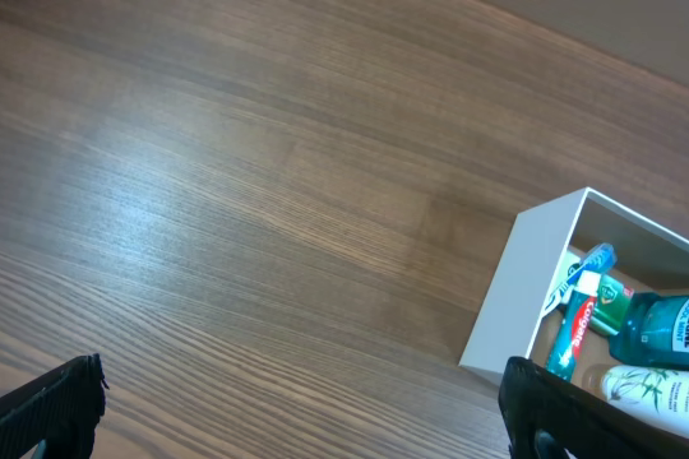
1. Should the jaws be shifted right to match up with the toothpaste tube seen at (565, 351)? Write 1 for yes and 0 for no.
1
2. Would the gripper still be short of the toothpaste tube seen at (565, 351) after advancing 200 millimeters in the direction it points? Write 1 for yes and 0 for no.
1
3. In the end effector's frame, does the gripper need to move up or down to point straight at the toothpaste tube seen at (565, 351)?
down
